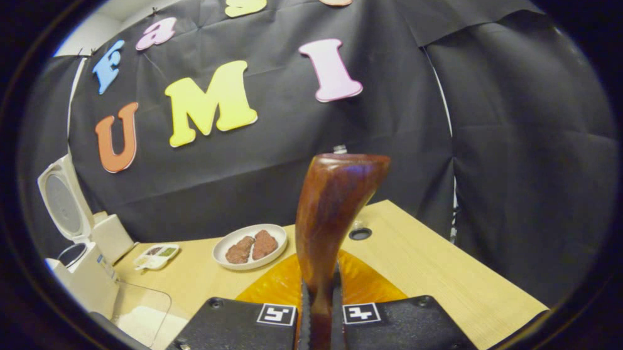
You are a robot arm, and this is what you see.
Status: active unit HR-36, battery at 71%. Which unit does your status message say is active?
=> HR-36
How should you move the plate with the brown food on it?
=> Keep it level and steady.
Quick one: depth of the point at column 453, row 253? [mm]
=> 278 millimetres
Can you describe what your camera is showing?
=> A gripper holds a brown wooden utensil over a light wood table with a plate of brown food and an open white appliance, in front of a black curtain with colorful letters.
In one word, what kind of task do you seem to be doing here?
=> Serving
